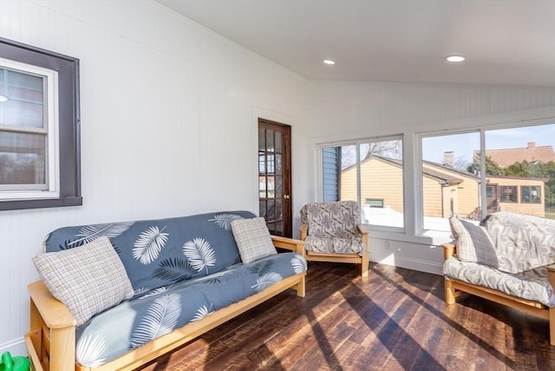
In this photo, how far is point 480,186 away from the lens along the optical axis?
3488mm

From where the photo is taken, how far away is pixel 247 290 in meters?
2.24

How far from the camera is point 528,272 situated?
103 inches

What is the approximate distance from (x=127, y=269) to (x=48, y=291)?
18.7 inches

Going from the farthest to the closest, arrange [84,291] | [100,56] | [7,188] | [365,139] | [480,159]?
[365,139], [480,159], [100,56], [7,188], [84,291]

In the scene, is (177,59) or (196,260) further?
(177,59)

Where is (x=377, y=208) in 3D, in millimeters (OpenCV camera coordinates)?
(1524, 356, 4438)

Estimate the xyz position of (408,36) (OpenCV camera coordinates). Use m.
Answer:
(1.07, -1.21, 2.38)

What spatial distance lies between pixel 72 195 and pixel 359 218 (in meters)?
3.35

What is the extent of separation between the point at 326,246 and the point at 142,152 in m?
2.38

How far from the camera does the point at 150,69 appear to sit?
278 centimetres

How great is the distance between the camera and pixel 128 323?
5.14ft

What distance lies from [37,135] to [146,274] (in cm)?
128

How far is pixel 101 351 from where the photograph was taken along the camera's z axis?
145 cm

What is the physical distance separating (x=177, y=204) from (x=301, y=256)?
1.37 metres

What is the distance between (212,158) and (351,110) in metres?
2.39

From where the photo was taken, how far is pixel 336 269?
3.96m

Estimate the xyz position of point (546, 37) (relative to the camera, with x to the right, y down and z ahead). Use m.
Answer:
(1.75, -0.96, 1.90)

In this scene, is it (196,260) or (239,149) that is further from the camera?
(239,149)

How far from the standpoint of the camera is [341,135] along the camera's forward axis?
15.3 feet

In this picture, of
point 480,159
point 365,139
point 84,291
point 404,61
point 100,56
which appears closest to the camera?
point 84,291

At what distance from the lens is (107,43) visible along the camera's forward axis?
249 centimetres
